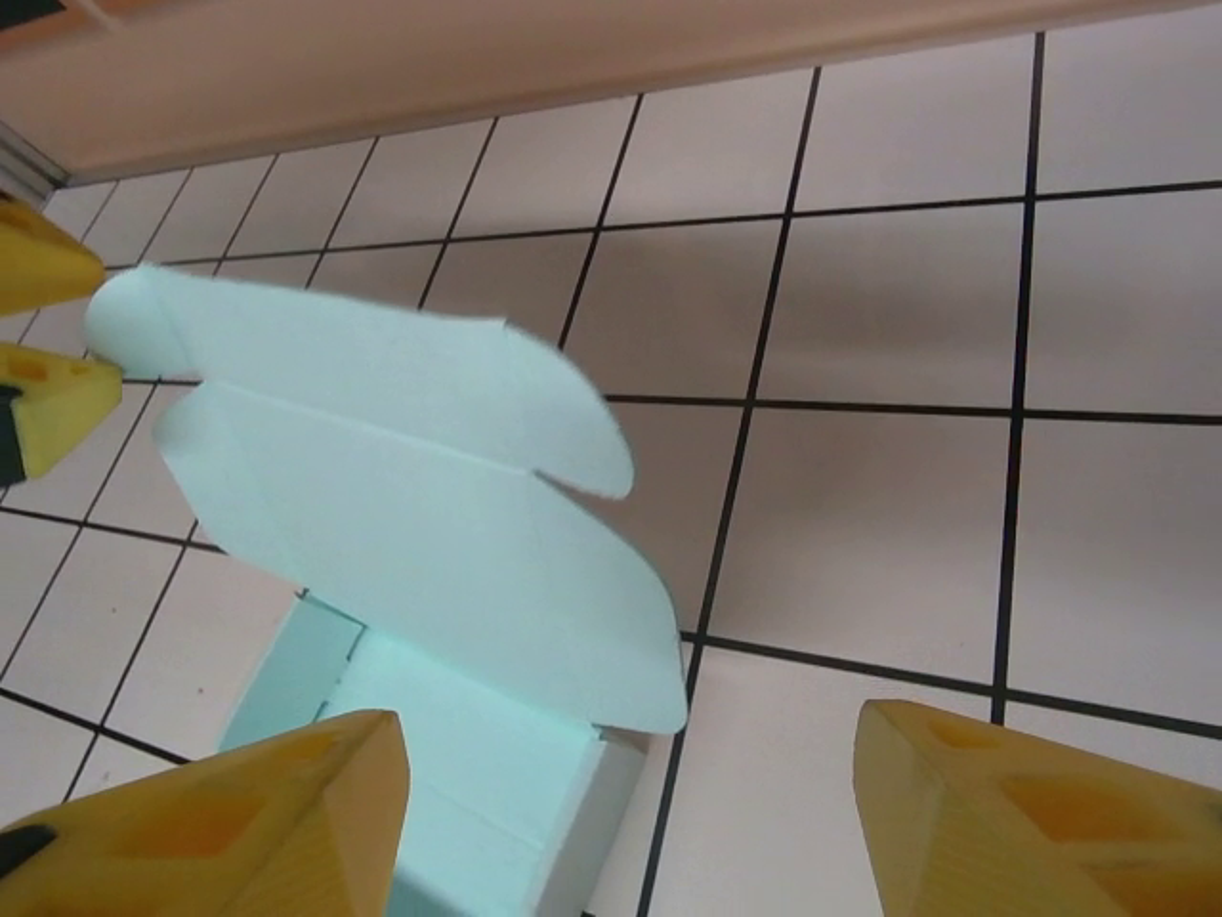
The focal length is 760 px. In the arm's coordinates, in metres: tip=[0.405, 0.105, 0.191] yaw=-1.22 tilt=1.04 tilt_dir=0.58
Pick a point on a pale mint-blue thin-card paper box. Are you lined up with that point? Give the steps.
Pale mint-blue thin-card paper box: at (379, 453)
Going straight down, the gripper lands at: (828, 845)
Gap right in the image ≈ -0.097 m
Gap up in the image ≈ 0.097 m
Image right, in the arm's axes = (cos(yaw), sin(yaw)) = (cos(-1.22), sin(-1.22)) = (0.344, -0.939)
Image up, in the arm's axes = (-sin(yaw), cos(yaw)) = (0.939, 0.344)
Move = gap right * image right + gap up * image up = -0.097 * (0.344, -0.939) + 0.097 * (0.939, 0.344) = (0.058, 0.124) m
Goal = tip + move = (0.405, 0.105) + (0.058, 0.124) = (0.463, 0.229) m
Length of the move = sqrt(0.058^2 + 0.124^2) = 0.137 m
Lined up (within 0.02 m)? 0.137 >= 0.02, so no
